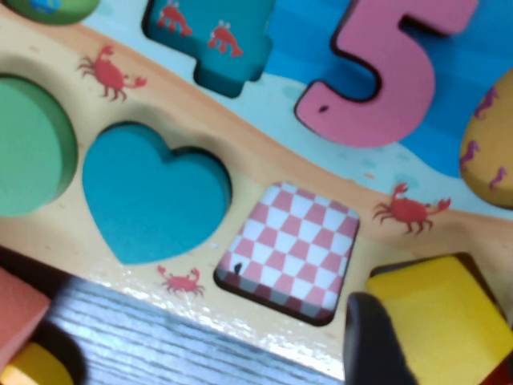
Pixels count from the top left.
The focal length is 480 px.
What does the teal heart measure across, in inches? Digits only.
1.1
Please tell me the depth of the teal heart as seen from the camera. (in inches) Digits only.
3.6
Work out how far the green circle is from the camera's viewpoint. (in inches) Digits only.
3.7
